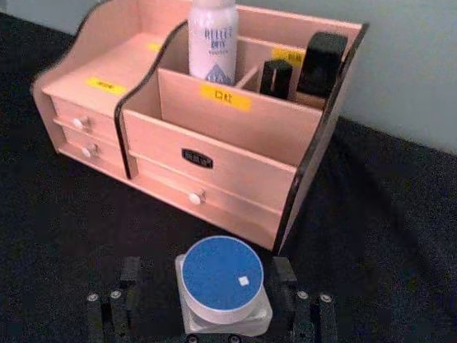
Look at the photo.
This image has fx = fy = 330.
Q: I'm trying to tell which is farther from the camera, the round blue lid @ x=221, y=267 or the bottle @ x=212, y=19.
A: The bottle is the farther one.
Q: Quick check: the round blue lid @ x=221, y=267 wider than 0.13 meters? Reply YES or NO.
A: NO.
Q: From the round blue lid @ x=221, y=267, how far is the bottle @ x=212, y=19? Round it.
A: It comes to 8 inches.
